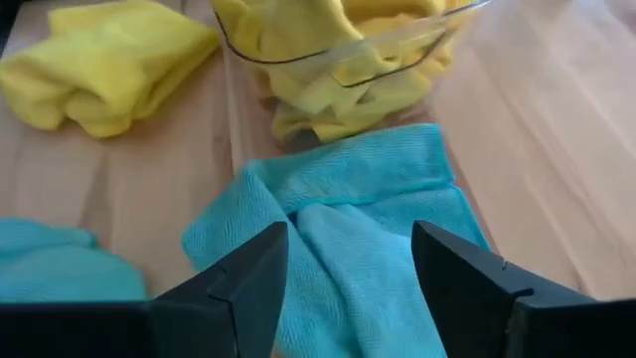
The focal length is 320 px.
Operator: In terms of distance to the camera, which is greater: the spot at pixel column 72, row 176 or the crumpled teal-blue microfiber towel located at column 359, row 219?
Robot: spot at pixel column 72, row 176
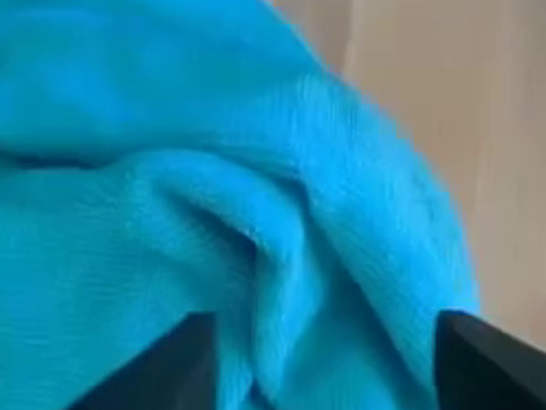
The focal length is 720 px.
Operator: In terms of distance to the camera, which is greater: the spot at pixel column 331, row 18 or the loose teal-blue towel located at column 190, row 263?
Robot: spot at pixel column 331, row 18
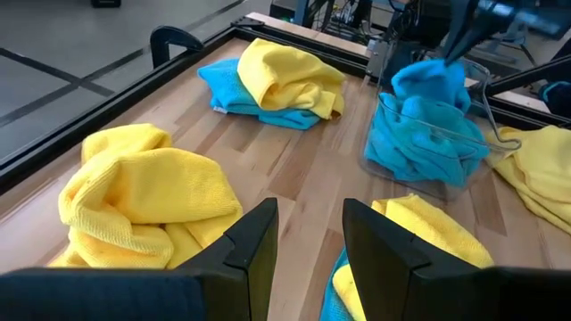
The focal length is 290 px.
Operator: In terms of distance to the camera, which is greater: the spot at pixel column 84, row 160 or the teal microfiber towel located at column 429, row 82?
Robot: teal microfiber towel located at column 429, row 82
